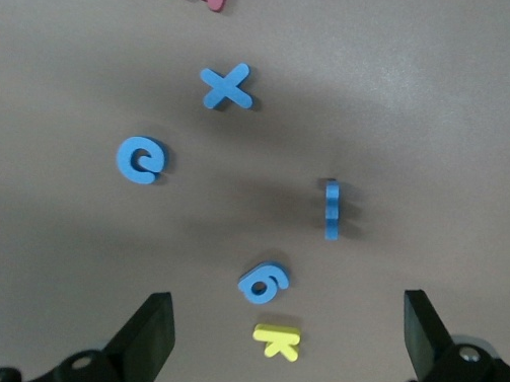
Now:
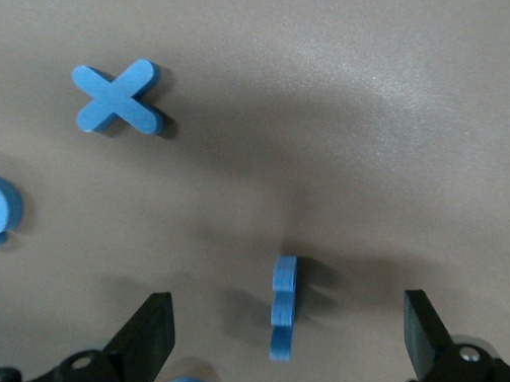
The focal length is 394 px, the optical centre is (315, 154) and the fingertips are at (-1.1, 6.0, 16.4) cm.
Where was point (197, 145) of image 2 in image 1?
[275, 114]
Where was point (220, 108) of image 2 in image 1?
[288, 91]
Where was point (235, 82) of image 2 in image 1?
[297, 75]
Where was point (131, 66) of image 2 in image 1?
[235, 67]
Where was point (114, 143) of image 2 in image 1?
[225, 116]
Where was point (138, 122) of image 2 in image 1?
[240, 101]
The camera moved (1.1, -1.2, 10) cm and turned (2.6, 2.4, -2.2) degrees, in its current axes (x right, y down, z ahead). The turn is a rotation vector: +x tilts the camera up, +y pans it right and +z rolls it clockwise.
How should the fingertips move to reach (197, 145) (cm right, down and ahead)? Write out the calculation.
Match in image 1: (275, 114)
Lens distortion: small
Without the rotation = (275, 114) rotated by (-2.6, -2.4, 2.2) degrees = (260, 130)
Shift in x = 260 − 197 = 63 px
Pixels from centre = 260 − 315 = -55 px
Depth = (focal length × move right − pixels from centre × move ahead) / shift = (394 × 1.1 − (-55) × 10) / 63 = (433.4 − (-550)) / 63 = 983.4 / 63 = 15.6 cm
Right of the camera = (x − centre x) × depth / focal length = (197 − 315) × 15.6 / 394 = -4.7 cm
Down from the camera = (y − centre y) × depth / focal length = (145 − 154) × 15.6 / 394 = -0.4 cm
Offset = (right, down, depth) − fingertips = (-4.7, -0.4, 15.6) − (-1.1, 6.0, 16.4) = (-3.6, -6.4, -0.8) cm
Is that point where the fingertips would close? no
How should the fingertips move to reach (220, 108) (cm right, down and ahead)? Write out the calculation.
Match in image 1: (288, 91)
Lens distortion: small
Without the rotation = (288, 91) rotated by (-2.6, -2.4, 2.2) degrees = (274, 108)
Shift in x = 274 − 220 = 54 px
Pixels from centre = 274 − 315 = -41 px
Depth = (focal length × move right − pixels from centre × move ahead) / shift = (394 × 1.1 − (-41) × 10) / 54 = (433.4 − (-410)) / 54 = 843.4 / 54 = 15.6 cm
Right of the camera = (x − centre x) × depth / focal length = (220 − 315) × 15.6 / 394 = -3.8 cm
Down from the camera = (y − centre y) × depth / focal length = (108 − 154) × 15.6 / 394 = -1.8 cm
Offset = (right, down, depth) − fingertips = (-3.8, -1.8, 15.6) − (-1.1, 6.0, 16.4) = (-2.7, -7.8, -0.8) cm
Is that point where the fingertips would close? no
